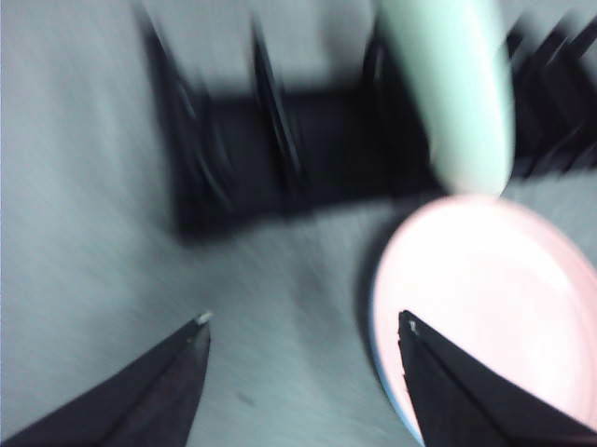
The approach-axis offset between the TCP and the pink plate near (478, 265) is 20 centimetres.
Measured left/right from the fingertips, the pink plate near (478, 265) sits 14 centimetres to the right.
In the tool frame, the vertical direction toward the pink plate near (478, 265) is down.
